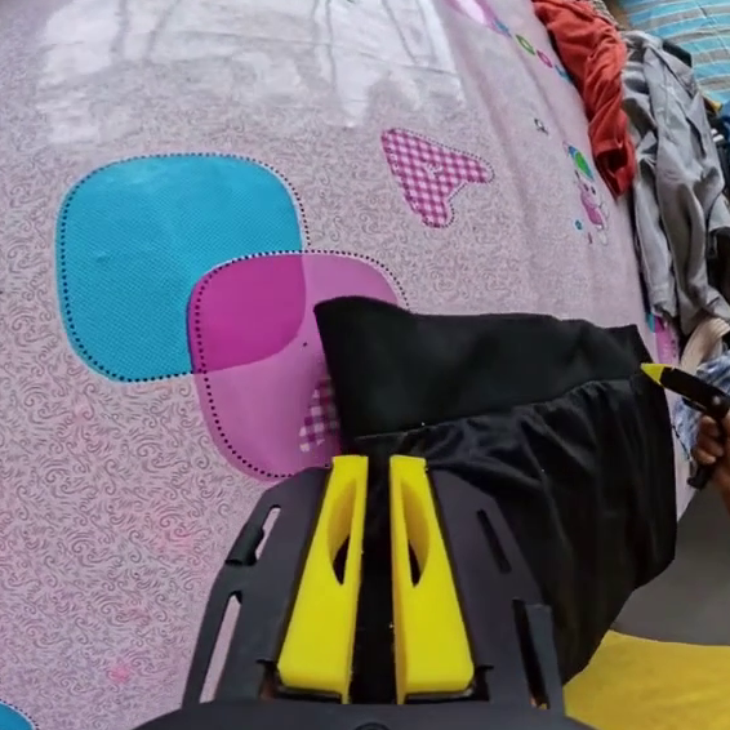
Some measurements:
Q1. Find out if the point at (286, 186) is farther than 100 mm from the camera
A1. Yes.

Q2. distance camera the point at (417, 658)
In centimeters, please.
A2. 5.3 cm.

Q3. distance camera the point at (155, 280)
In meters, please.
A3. 0.202 m.

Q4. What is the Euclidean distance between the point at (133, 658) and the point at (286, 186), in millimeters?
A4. 345 mm.

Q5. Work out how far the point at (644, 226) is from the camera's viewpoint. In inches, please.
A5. 23.0 in.

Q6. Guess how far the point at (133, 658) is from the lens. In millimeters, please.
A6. 156 mm.

